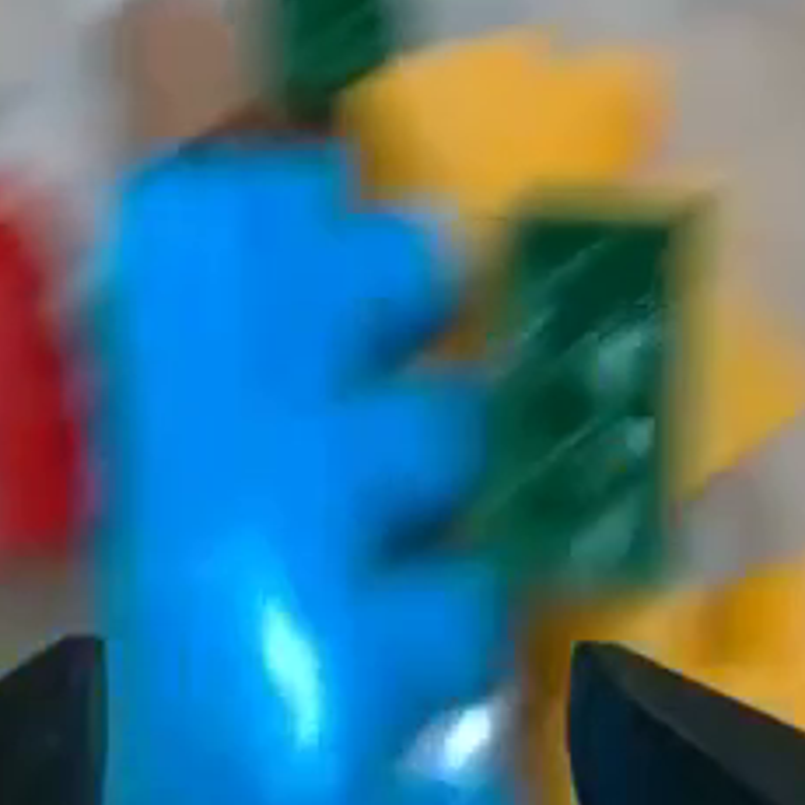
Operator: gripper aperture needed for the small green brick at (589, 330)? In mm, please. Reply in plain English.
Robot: Roughly 30 millimeters.
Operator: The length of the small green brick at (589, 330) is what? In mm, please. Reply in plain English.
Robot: Roughly 65 millimeters at its longest.
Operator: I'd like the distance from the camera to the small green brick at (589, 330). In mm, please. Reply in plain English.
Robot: Around 191 millimeters.
